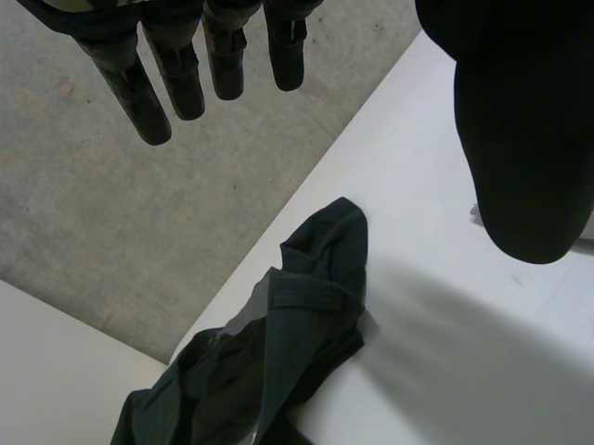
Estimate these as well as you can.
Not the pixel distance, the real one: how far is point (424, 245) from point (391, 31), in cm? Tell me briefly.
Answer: The estimated distance from point (391, 31) to point (424, 245) is 57.2 centimeters.
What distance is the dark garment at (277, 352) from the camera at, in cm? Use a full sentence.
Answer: The camera depth at the dark garment at (277, 352) is 25.5 centimeters.
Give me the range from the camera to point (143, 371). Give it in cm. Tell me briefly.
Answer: The camera's distance to point (143, 371) comes out to 64.4 centimeters.
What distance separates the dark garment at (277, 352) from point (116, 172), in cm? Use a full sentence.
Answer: The distance of the dark garment at (277, 352) from point (116, 172) is about 50.9 centimeters.
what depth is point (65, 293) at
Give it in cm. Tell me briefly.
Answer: Point (65, 293) appears at a camera distance of 63.9 centimeters.
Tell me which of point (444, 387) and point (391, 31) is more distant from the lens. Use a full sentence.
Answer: When point (444, 387) and point (391, 31) are compared by camera distance, the farther is point (391, 31).
